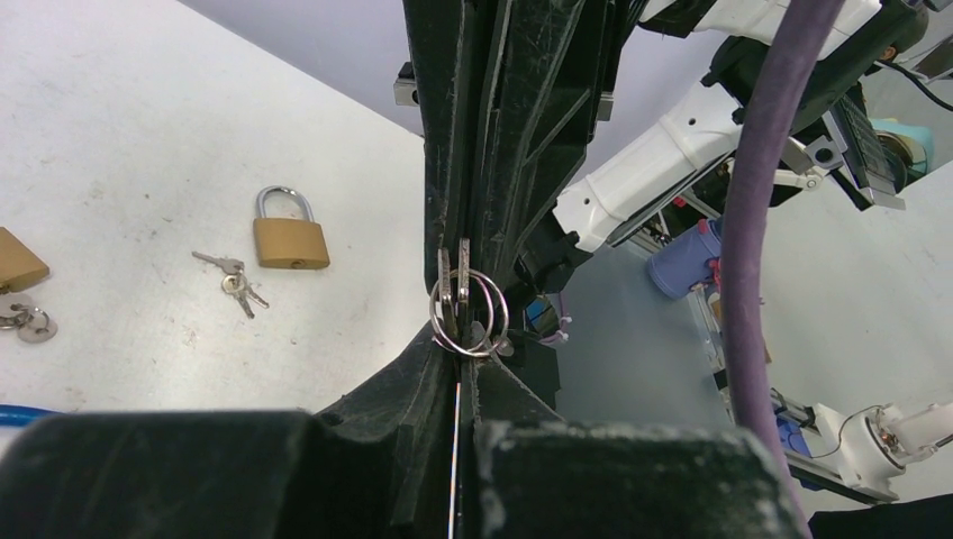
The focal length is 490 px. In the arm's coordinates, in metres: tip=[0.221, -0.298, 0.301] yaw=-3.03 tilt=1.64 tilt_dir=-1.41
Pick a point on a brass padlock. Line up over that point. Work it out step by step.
Brass padlock: pixel (289, 238)
Spot straight below the gripper: (457, 330)
Offset right in the image ≈ -0.042 m
Offset up in the image ≈ 0.261 m
Image right, in the arm's axes = (cos(yaw), sin(yaw)) = (cos(-3.03), sin(-3.03)) = (-0.994, -0.111)
Image up, in the arm's axes = (-sin(yaw), cos(yaw)) = (0.111, -0.994)
Move = offset right × image right + offset up × image up = -0.042 × (-0.994, -0.111) + 0.261 × (0.111, -0.994) = (0.071, -0.255) m
Goal = tip + move = (0.221, -0.298) + (0.071, -0.255) = (0.292, -0.553) m
Length of the move = √(0.071² + (-0.255)²) = 0.265 m
Already lined up (within 0.02 m)? 0.265 ≥ 0.02, so no
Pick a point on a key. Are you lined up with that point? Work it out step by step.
Key: pixel (233, 266)
Spot straight below the gripper: (457, 330)
Offset right in the image ≈ -0.076 m
Offset up in the image ≈ 0.217 m
Image right, in the arm's axes = (cos(yaw), sin(yaw)) = (cos(-3.03), sin(-3.03)) = (-0.994, -0.111)
Image up, in the arm's axes = (-sin(yaw), cos(yaw)) = (0.111, -0.994)
Move = offset right × image right + offset up × image up = -0.076 × (-0.994, -0.111) + 0.217 × (0.111, -0.994) = (0.100, -0.207) m
Goal = tip + move = (0.221, -0.298) + (0.100, -0.207) = (0.321, -0.505) m
Length of the move = √(0.100² + (-0.207)²) = 0.230 m
Lined up (within 0.02 m)? 0.230 ≥ 0.02, so no
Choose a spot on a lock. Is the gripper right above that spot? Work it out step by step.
Lock: pixel (25, 270)
Spot straight below the gripper: (457, 330)
Offset right in the image ≈ -0.192 m
Offset up in the image ≈ 0.137 m
Image right, in the arm's axes = (cos(yaw), sin(yaw)) = (cos(-3.03), sin(-3.03)) = (-0.994, -0.111)
Image up, in the arm's axes = (-sin(yaw), cos(yaw)) = (0.111, -0.994)
Move = offset right × image right + offset up × image up = -0.192 × (-0.994, -0.111) + 0.137 × (0.111, -0.994) = (0.206, -0.115) m
Goal = tip + move = (0.221, -0.298) + (0.206, -0.115) = (0.427, -0.413) m
Length of the move = √(0.206² + (-0.115)²) = 0.236 m
Lined up (within 0.02 m)? 0.236 ≥ 0.02, so no
